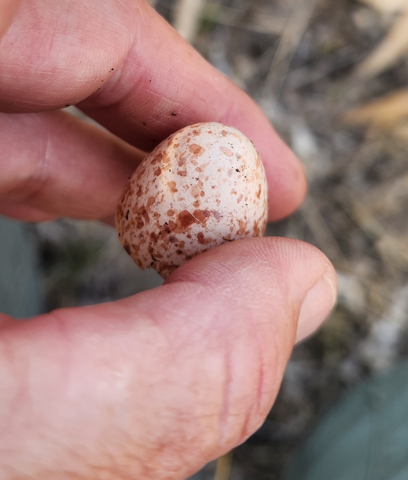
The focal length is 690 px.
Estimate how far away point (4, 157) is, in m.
0.10
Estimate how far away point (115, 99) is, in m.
0.10
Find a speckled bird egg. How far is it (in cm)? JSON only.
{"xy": [192, 197], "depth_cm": 8.8}
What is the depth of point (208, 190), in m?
0.09
